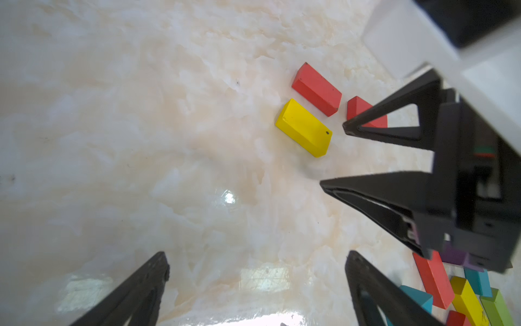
the yellow block near (297,122) side relative to gripper (left/right): Right
L/R of the red brick near (357,105) w.r.t. gripper: Right
gap fingertips the red block near (312,85): 18.2 centimeters
gripper approach distance the yellow block near (297,122): 11.9 centimeters
vertical end effector jog to the red brick near (357,105) in wrist frame: 3.9 centimeters up
